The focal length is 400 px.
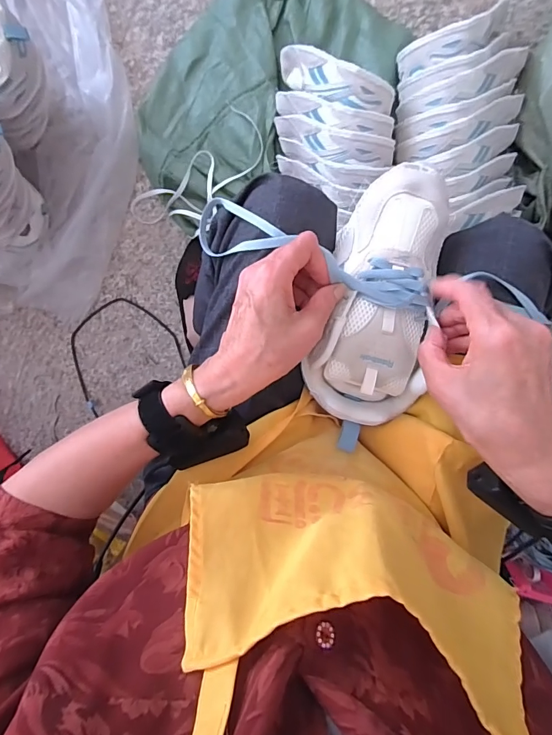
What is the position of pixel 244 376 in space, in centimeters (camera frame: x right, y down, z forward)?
(-2.3, 0.7, 29.2)

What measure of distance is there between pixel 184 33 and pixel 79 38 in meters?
0.19

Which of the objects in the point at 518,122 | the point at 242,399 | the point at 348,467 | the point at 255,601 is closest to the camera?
the point at 255,601

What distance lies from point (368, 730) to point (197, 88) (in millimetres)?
930

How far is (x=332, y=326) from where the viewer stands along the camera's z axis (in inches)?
13.23

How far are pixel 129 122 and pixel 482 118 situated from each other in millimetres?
618

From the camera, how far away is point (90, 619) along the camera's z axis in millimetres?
227

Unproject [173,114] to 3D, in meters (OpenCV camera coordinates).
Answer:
(-0.198, -0.487, 0.768)

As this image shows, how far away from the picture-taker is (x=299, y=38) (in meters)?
0.74

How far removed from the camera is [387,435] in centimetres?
38.4

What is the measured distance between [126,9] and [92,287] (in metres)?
0.53

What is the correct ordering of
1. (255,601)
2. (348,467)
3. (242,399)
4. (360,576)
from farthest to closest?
(348,467) > (242,399) > (255,601) > (360,576)

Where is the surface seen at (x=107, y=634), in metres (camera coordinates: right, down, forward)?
(-0.094, 0.148, 0.222)

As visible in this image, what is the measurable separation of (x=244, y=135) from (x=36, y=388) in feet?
2.16

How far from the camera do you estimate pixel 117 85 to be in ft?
2.42

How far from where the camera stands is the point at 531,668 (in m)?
0.25

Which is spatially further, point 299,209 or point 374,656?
point 299,209

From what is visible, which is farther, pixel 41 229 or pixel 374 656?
pixel 41 229

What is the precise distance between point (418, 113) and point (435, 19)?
25.3 centimetres

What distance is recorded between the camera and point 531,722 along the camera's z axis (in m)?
0.22

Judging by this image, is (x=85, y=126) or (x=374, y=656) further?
(x=85, y=126)

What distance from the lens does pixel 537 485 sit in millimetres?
260

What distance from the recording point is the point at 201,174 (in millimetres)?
747
